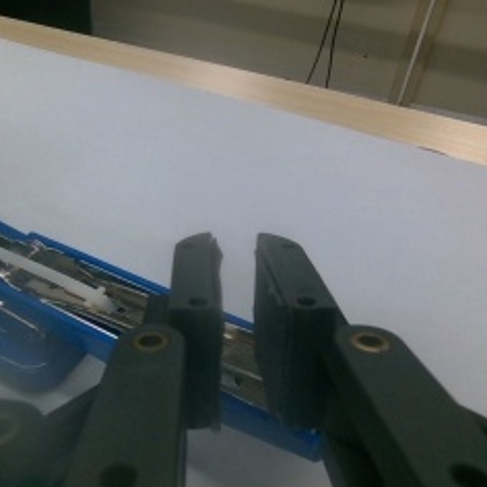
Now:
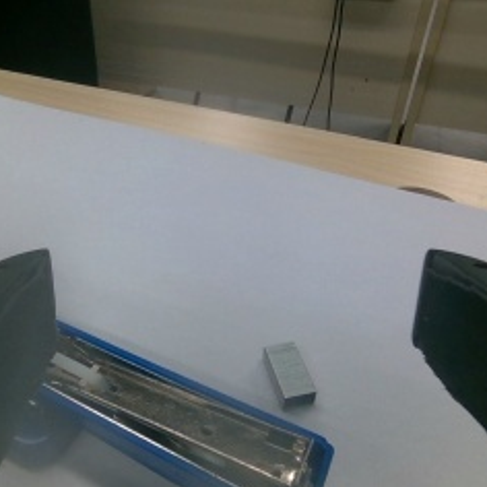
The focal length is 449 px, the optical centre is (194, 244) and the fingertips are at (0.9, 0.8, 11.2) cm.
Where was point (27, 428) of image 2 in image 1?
[25, 354]
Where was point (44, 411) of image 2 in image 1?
[45, 336]
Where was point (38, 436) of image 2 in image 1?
[36, 362]
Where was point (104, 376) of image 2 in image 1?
[110, 298]
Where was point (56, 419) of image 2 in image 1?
[57, 345]
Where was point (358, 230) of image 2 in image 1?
[362, 179]
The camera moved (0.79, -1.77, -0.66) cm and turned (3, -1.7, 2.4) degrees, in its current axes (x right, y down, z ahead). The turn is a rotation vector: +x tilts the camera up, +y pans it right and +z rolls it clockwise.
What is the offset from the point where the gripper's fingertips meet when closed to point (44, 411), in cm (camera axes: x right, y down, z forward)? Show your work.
In image 1: (45, 336)
Lens distortion: small
With the camera's turn undone = (45, 336) rotated by (-3, 1.7, -2.4) degrees = (62, 366)
Parallax in y = 366 - 411 = -45 px
Pixels from centre = 366 - 244 = 122 px
Depth = (focal length * move down - pixels from centre * move ahead) / parallax = (449 * (-1.77) - 122 * (-0.66)) / (-45) = (-794.73 - (-80.52)) / (-45) = -714.21 / (-45) = 15.9 cm
Right of the camera = (x - centre x) * depth / focal length = (44 - 194) * 15.9 / 449 = -5.3 cm
Down from the camera = (y - centre y) * depth / focal length = (411 - 244) * 15.9 / 449 = 5.9 cm
From the fingertips = (right, down, depth) - fingertips = (-5.3, 5.9, 15.9) - (0.9, 0.8, 11.2) = (-6.2, 5.1, 4.7) cm
Would closing now pinch that exact spot? no
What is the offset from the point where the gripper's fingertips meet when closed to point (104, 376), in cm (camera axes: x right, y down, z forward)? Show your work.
In image 1: (110, 298)
Lens distortion: small
With the camera's turn undone = (110, 298) rotated by (-3, 1.7, -2.4) degrees = (126, 325)
Parallax in y = 325 - 376 = -51 px
Pixels from centre = 325 - 244 = 81 px
Depth = (focal length * move down - pixels from centre * move ahead) / parallax = (449 * (-1.77) - 81 * (-0.66)) / (-51) = (-794.73 - (-53.46)) / (-51) = -741.27 / (-51) = 14.5 cm
Right of the camera = (x - centre x) * depth / focal length = (104 - 194) * 14.5 / 449 = -2.9 cm
Down from the camera = (y - centre y) * depth / focal length = (376 - 244) * 14.5 / 449 = 4.3 cm
From the fingertips = (right, down, depth) - fingertips = (-2.9, 4.3, 14.5) - (0.9, 0.8, 11.2) = (-3.8, 3.5, 3.3) cm
Would closing now pinch that exact spot? no
